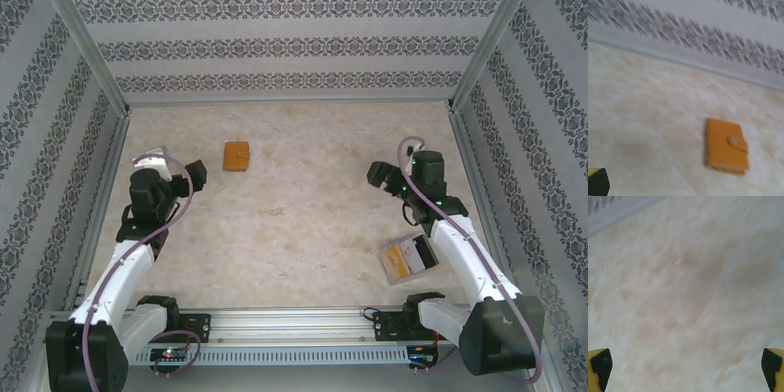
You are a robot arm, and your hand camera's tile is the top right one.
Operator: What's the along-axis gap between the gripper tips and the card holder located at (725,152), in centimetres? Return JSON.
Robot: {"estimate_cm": 20.5}
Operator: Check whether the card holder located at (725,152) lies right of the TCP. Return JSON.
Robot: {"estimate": true}
